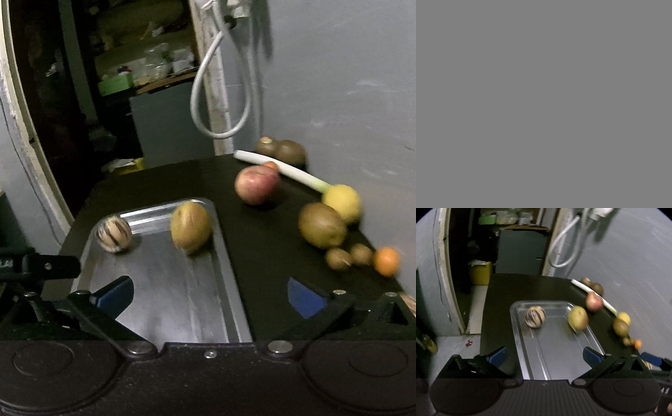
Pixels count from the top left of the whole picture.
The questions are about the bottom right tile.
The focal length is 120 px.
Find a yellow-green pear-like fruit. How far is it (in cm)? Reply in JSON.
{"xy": [577, 317], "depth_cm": 29.0}
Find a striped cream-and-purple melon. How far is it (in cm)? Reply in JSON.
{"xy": [535, 316], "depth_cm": 26.3}
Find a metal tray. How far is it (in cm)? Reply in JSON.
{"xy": [556, 352], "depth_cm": 26.3}
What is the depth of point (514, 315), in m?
0.288
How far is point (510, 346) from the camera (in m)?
0.245
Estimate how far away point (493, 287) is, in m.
0.371
